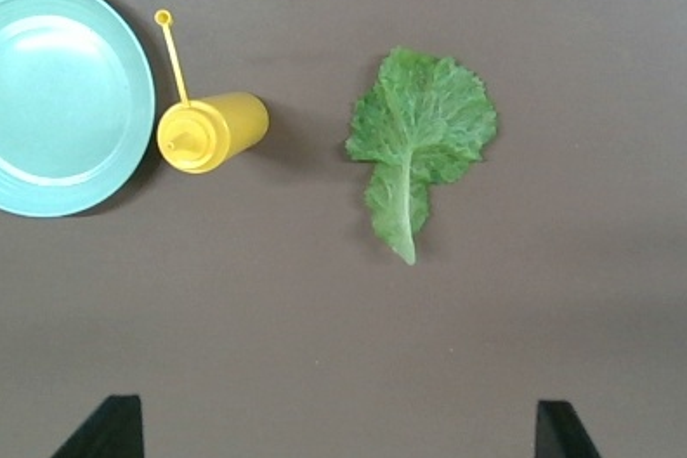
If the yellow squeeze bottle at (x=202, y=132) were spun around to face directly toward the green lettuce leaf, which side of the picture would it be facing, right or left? Right
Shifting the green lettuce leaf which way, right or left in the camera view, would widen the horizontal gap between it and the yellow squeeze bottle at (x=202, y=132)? Right
